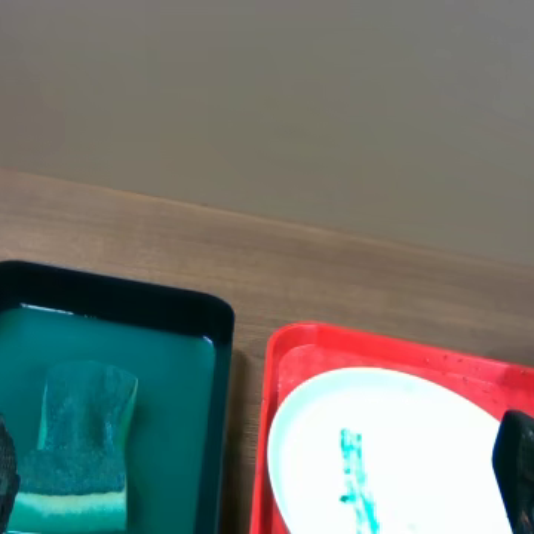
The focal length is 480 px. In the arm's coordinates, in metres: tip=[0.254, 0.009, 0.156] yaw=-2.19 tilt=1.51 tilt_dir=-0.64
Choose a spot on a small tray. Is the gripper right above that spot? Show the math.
Small tray: at (312, 347)
Going straight down, the gripper lands: below the picture
Offset right in the picture ≈ 0.083 m
Offset up in the picture ≈ 0.250 m
Picture right, in the arm's axes = (cos(yaw), sin(yaw)) = (cos(-2.19), sin(-2.19)) = (-0.580, -0.814)
Picture up, in the arm's axes = (-sin(yaw), cos(yaw)) = (0.814, -0.580)
Move = offset right * picture right + offset up * picture up = 0.083 * (-0.580, -0.814) + 0.250 * (0.814, -0.580) = (0.155, -0.213) m
Goal = tip + move = (0.254, 0.009) + (0.155, -0.213) = (0.409, -0.204) m
Distance to move = sqrt(0.155^2 + (-0.213)^2) = 0.263 m
Lined up (within 0.02 m)? 0.263 >= 0.02, so no
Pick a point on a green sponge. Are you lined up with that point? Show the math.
Green sponge: at (71, 494)
Going straight down, the gripper lands: below the picture
Offset right in the picture ≈ -0.059 m
Offset up in the picture ≈ 0.077 m
Picture right, in the arm's axes = (cos(yaw), sin(yaw)) = (cos(-2.19), sin(-2.19)) = (-0.580, -0.814)
Picture up, in the arm's axes = (-sin(yaw), cos(yaw)) = (0.814, -0.580)
Move = offset right * picture right + offset up * picture up = -0.059 * (-0.580, -0.814) + 0.077 * (0.814, -0.580) = (0.097, 0.003) m
Goal = tip + move = (0.254, 0.009) + (0.097, 0.003) = (0.351, 0.012) m
Distance to move = sqrt(0.097^2 + 0.003^2) = 0.097 m
Lined up (within 0.02 m)? 0.097 >= 0.02, so no
